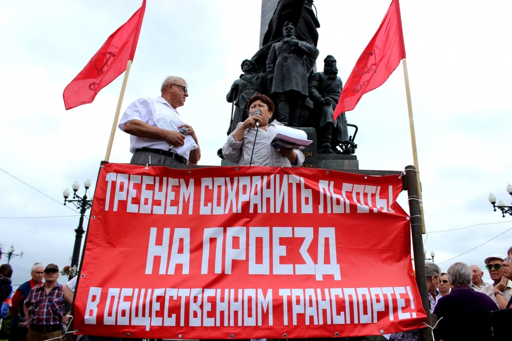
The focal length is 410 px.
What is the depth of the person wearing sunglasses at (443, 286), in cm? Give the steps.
Edge pixels: (442, 272), (437, 300)
Physical size ≈ 37.3 cm
Size in the image = sqrt((442 - 437)^2 + (300 - 272)^2) = 28 px
Depth = focal length * physical size / size in the image = 410 * 37.3 / 28 = 546.2 cm
